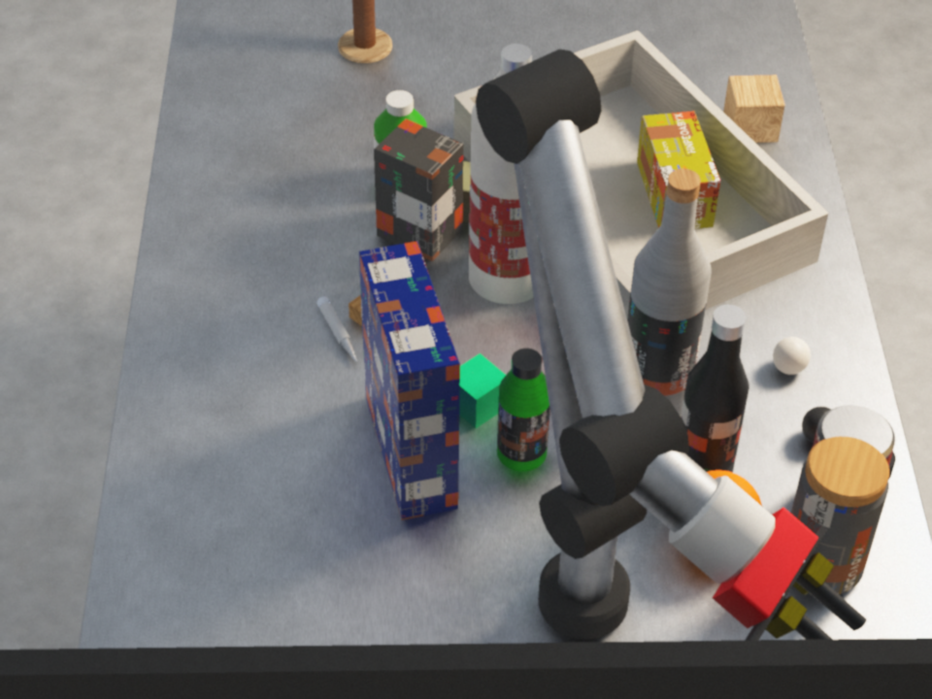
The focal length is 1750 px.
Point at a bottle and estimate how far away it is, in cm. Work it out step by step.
Pixel: (717, 394)
Opposite edges: (687, 383), (748, 393)
Size in pixels = sqrt((748 - 687)^2 + (393 - 383)^2) = 62 px
Real size: about 5.8 cm
Distance from the camera = focal length * real size / size in pixels = 1750 * 5.8 / 62 = 163.7 cm
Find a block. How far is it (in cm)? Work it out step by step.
Pixel: (755, 106)
Opposite edges: (723, 108), (783, 108)
Size in pixels = 783 - 723 = 60 px
Real size: about 7.6 cm
Distance from the camera = focal length * real size / size in pixels = 1750 * 7.6 / 60 = 221.7 cm
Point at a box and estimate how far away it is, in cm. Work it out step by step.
Pixel: (411, 380)
Opposite edges: (406, 244), (418, 515)
Size in pixels = sqrt((418 - 406)^2 + (515 - 244)^2) = 271 px
Real size: about 26.8 cm
Distance from the camera = focal length * real size / size in pixels = 1750 * 26.8 / 271 = 173.1 cm
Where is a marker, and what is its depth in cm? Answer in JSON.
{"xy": [336, 325], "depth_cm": 189.2}
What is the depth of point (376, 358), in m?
1.697
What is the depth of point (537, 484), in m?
1.761
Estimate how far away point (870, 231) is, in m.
3.234
